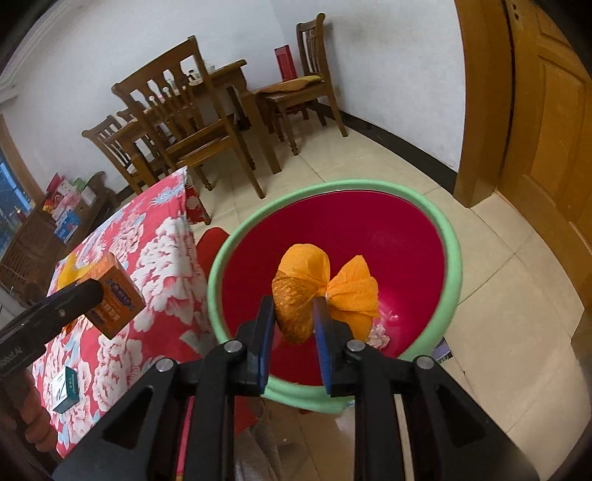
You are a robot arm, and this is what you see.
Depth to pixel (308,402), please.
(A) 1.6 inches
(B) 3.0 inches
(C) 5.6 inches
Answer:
C
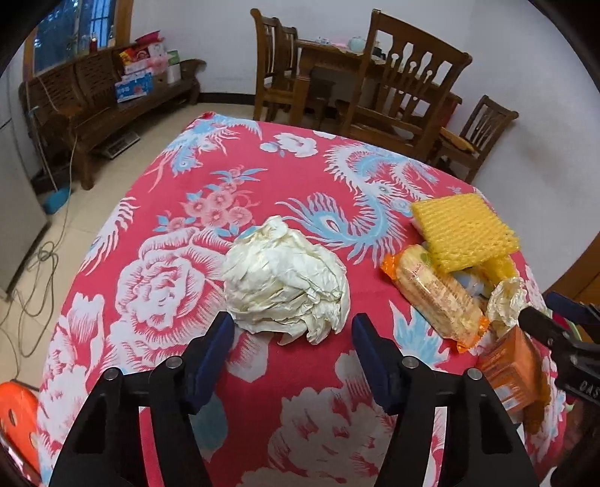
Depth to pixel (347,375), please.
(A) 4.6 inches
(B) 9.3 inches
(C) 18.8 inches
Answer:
A
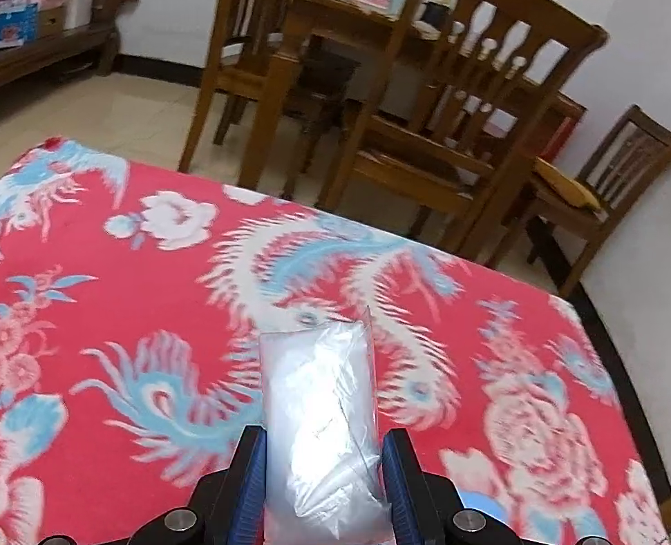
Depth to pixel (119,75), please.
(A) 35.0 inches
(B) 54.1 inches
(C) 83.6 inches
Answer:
C
